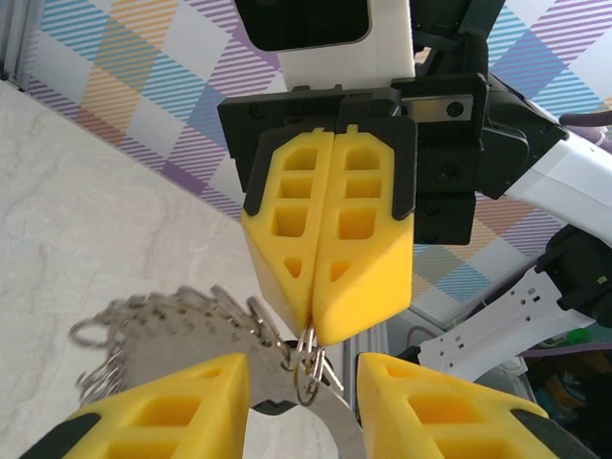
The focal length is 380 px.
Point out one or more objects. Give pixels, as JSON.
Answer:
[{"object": "thin grey scalloped metal keyring", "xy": [158, 335]}]

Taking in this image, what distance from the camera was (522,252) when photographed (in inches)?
29.92

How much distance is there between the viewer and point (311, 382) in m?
0.10

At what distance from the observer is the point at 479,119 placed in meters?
0.14

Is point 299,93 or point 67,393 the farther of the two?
point 67,393

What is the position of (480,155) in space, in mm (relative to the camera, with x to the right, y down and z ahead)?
(69, -29, 143)

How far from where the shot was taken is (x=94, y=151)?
0.60 meters

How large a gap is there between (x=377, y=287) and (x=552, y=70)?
25.34 inches

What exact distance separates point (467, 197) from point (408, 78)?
0.05 meters

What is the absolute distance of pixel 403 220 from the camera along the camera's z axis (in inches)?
3.93

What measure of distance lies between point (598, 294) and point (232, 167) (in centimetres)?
58.0

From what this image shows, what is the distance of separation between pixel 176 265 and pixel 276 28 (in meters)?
0.48

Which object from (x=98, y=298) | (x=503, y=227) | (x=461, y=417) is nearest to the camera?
(x=461, y=417)

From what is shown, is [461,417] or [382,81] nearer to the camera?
[461,417]

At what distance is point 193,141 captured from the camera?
0.69 m

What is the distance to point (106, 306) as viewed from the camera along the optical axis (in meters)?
0.45

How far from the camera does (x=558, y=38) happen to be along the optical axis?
0.54 meters

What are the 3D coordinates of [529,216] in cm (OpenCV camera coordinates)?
(43.6, -2.7, 71.1)
